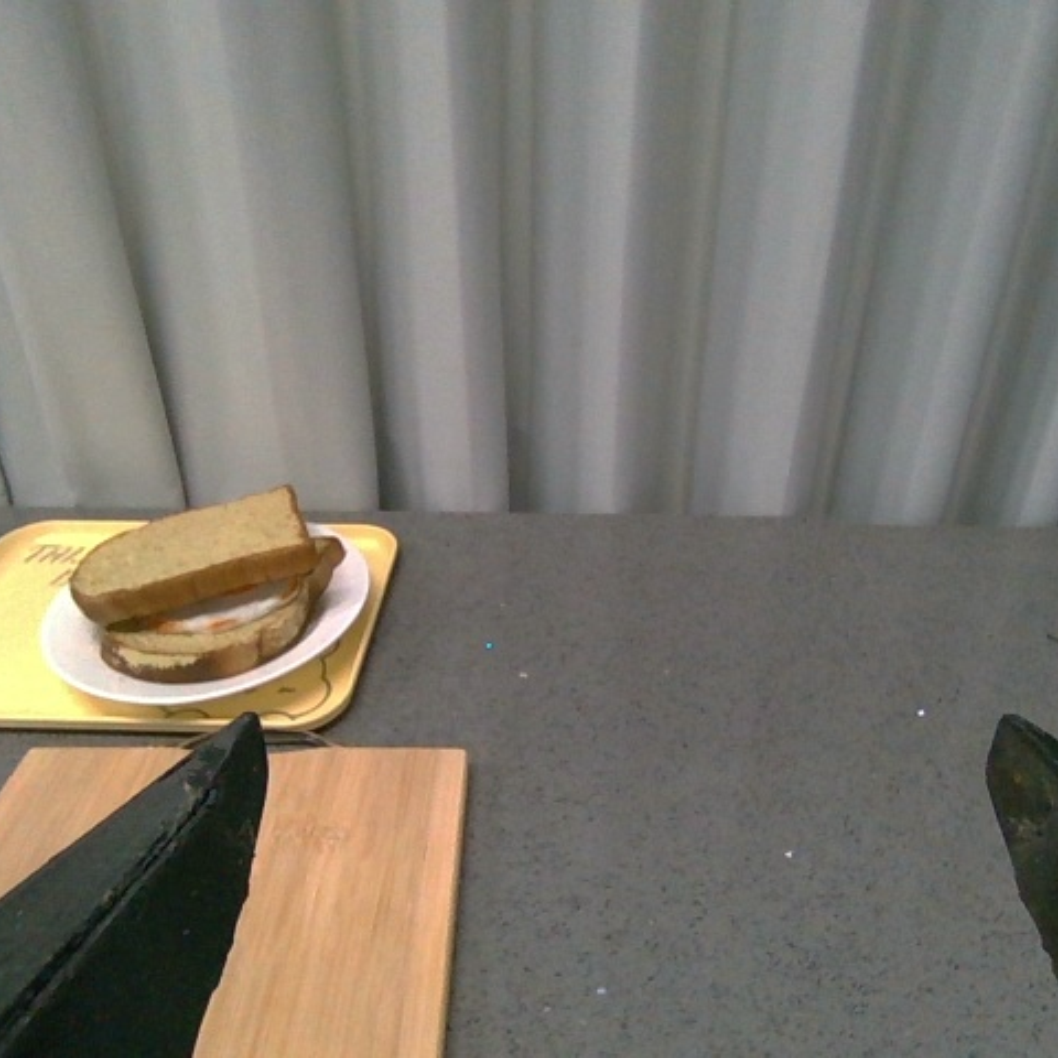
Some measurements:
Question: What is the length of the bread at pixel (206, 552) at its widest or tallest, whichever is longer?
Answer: It comes to about 136mm.

